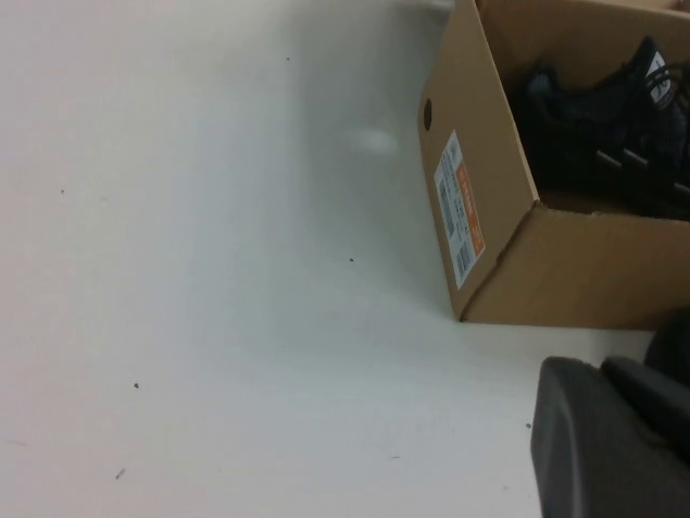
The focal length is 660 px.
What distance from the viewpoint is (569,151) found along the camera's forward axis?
1.604 feet

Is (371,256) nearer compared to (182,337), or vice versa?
(182,337)

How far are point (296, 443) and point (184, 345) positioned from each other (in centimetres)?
9.2

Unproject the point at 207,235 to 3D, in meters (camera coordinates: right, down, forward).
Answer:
(-0.096, -0.016, 0.459)

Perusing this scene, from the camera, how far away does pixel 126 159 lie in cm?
48.5

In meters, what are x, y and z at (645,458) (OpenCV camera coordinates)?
(0.035, 0.023, 0.077)

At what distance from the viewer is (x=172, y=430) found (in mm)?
373

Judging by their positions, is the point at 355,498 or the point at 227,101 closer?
the point at 355,498

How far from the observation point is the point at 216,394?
0.392m

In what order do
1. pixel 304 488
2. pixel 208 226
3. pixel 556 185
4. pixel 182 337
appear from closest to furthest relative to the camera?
1. pixel 304 488
2. pixel 182 337
3. pixel 208 226
4. pixel 556 185

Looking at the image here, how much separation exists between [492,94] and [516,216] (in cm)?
9.2

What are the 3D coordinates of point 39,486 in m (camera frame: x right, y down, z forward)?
(-0.159, 0.119, 0.342)

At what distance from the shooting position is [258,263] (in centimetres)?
45.3

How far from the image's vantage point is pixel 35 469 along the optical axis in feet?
1.139

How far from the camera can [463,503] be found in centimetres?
38.1

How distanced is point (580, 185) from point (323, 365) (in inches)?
10.07

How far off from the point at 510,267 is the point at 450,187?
0.318ft

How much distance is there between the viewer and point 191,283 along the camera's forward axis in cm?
43.3

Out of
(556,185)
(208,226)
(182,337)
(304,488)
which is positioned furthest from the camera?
(556,185)

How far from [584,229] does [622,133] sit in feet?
0.500

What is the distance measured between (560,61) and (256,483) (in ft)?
1.316

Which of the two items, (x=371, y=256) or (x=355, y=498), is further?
(x=371, y=256)

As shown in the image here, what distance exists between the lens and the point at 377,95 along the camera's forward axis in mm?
586
